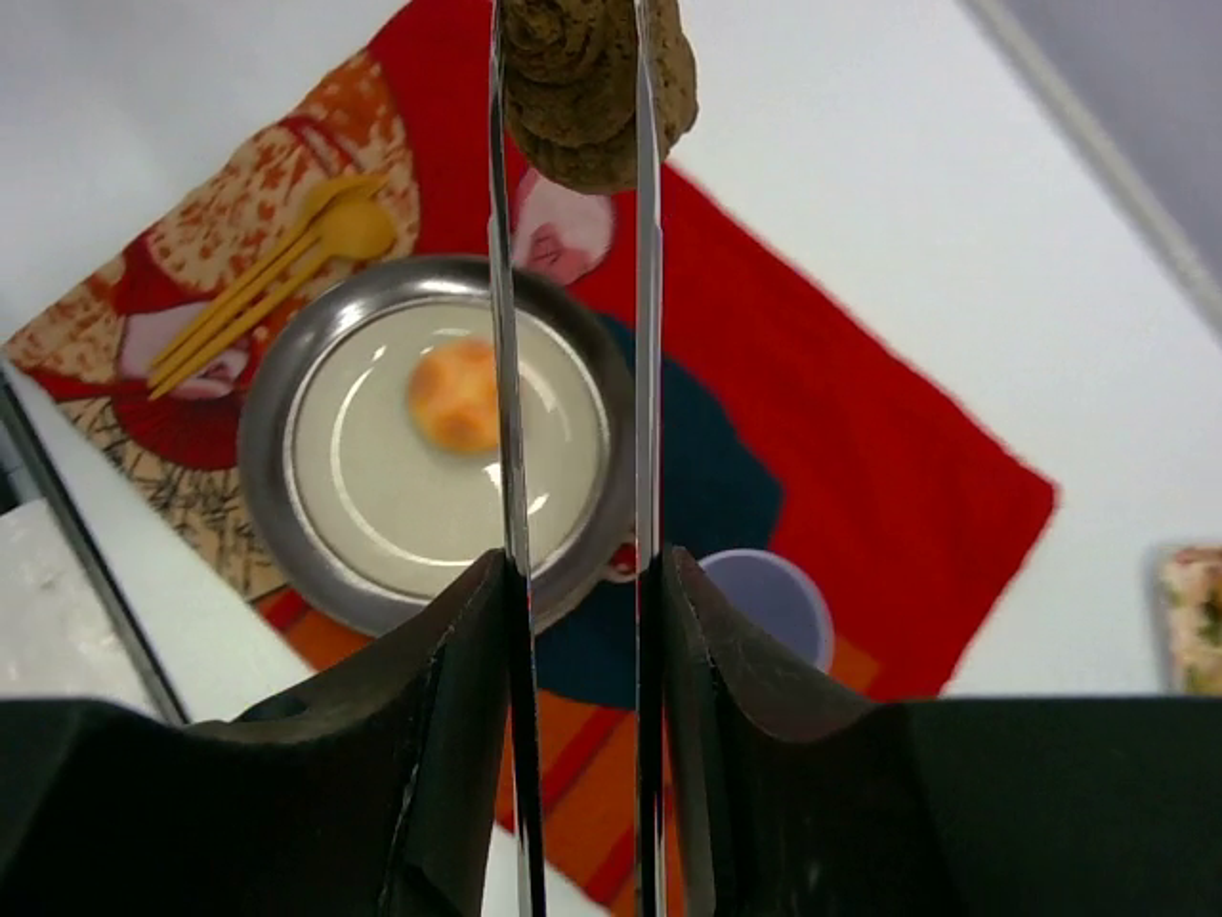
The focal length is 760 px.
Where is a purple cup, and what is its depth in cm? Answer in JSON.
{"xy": [760, 583], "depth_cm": 36.3}
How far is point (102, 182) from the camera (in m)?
0.455
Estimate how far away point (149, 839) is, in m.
0.034
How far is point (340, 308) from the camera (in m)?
0.430
